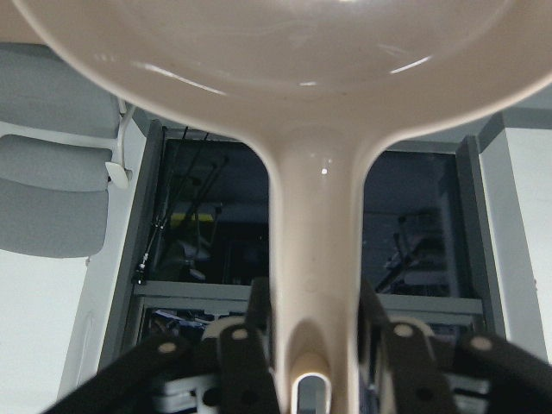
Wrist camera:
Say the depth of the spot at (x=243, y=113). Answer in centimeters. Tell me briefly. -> Depth: 15.0 centimetres.
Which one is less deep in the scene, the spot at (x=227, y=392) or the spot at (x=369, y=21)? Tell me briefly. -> The spot at (x=227, y=392) is in front.
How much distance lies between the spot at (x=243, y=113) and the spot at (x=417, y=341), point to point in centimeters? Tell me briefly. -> About 9.8 centimetres apart.
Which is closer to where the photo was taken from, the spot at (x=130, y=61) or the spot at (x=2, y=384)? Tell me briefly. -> Pretty sure it's the spot at (x=130, y=61).
